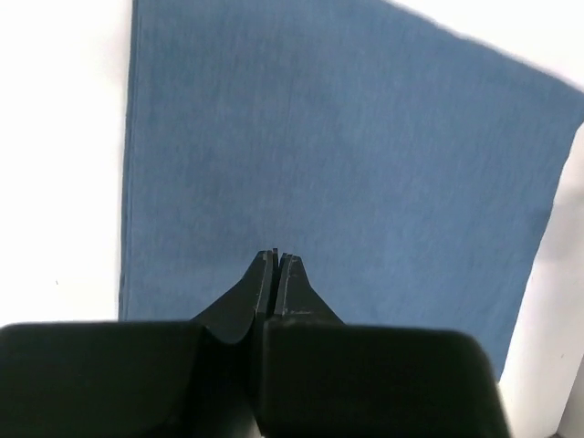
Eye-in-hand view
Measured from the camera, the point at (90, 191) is 213 mm away.
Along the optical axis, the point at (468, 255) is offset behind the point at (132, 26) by 194 mm.
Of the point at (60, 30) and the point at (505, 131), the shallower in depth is the point at (60, 30).
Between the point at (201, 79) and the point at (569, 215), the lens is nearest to the point at (201, 79).
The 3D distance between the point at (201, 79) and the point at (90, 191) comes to 95 mm.
